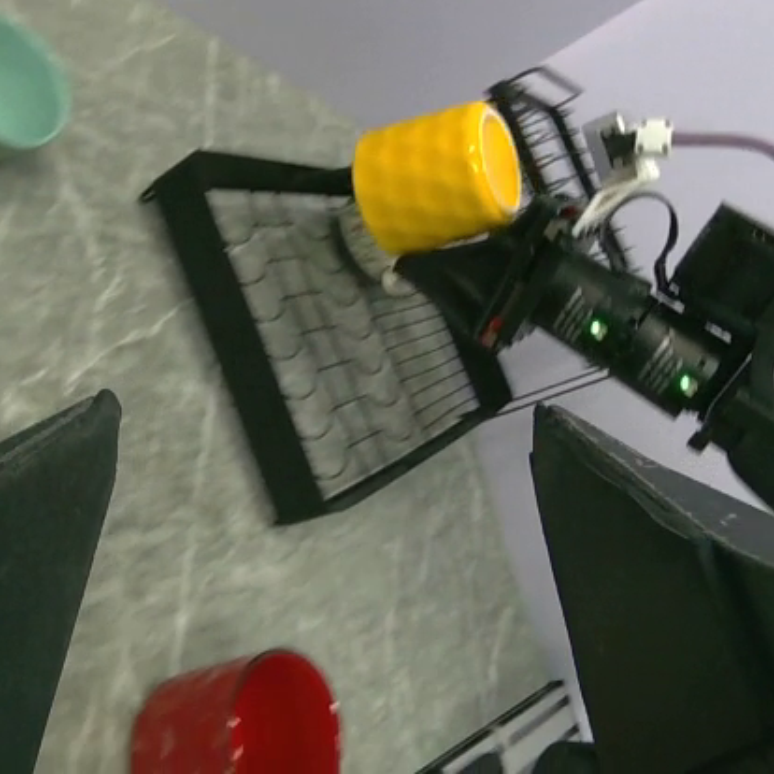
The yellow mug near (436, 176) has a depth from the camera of 18.0 inches.
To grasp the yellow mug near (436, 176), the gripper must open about 4.3 inches.
